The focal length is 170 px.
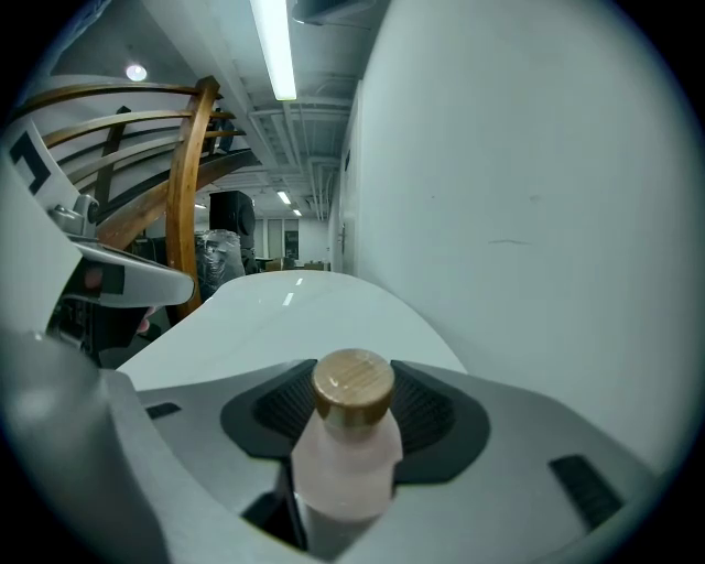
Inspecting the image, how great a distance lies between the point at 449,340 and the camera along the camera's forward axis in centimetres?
25.7

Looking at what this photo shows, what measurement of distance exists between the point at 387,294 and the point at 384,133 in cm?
59.0

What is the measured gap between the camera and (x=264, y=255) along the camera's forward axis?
13.663 ft

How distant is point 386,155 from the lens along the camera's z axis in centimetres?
50.7

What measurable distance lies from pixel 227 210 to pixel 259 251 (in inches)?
97.20

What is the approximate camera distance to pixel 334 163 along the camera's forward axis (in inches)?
85.29

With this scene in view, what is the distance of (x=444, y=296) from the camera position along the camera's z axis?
0.911ft

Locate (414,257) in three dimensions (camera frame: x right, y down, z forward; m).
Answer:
(0.144, -0.057, 0.378)

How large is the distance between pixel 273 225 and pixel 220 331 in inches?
175.05

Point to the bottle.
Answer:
[350, 452]

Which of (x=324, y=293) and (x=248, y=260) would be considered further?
(x=248, y=260)

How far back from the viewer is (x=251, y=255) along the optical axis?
2341 mm

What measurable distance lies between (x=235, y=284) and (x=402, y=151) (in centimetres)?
73.5

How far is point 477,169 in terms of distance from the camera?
0.596 feet

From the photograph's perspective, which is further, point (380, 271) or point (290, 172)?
point (290, 172)

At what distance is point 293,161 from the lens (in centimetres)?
216.9

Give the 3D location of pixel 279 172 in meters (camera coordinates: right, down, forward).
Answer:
(-1.352, -1.978, 2.554)
